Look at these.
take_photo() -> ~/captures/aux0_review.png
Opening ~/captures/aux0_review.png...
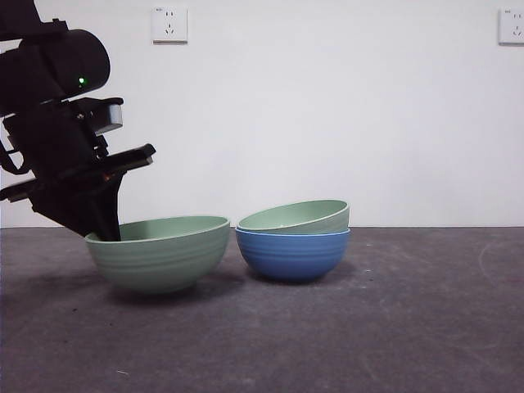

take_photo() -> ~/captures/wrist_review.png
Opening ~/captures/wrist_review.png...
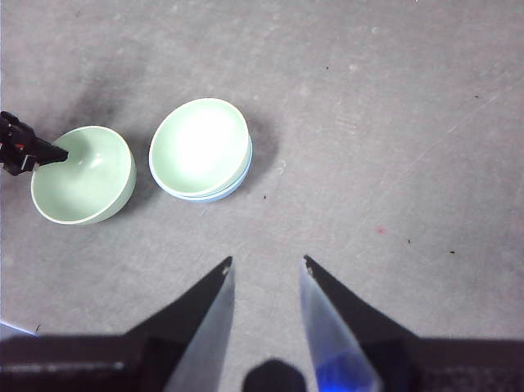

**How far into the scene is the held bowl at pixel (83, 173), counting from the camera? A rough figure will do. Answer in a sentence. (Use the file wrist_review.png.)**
The estimated depth of the held bowl at pixel (83, 173) from the camera is 54 centimetres.

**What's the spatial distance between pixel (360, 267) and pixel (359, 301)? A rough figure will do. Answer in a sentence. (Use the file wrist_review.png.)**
The distance of pixel (360, 267) from pixel (359, 301) is about 38 centimetres.

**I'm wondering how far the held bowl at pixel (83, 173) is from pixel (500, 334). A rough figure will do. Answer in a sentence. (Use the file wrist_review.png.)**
The vector from pixel (500, 334) to the held bowl at pixel (83, 173) has a length of 58 centimetres.

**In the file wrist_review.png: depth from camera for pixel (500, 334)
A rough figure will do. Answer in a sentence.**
From the lens, pixel (500, 334) is about 42 centimetres away.

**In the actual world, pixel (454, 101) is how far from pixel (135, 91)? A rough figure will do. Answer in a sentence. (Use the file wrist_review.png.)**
A straight line from pixel (454, 101) to pixel (135, 91) would be 49 centimetres long.

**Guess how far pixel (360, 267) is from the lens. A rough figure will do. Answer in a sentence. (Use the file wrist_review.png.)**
Pixel (360, 267) has a depth from the camera of 46 centimetres.

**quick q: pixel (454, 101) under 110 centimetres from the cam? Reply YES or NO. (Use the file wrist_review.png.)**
YES.

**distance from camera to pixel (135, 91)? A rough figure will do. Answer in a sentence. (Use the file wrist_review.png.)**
Along the camera's viewing axis, pixel (135, 91) is 59 centimetres out.

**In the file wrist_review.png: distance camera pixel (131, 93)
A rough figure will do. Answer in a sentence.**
The camera is separated from pixel (131, 93) by 59 centimetres.

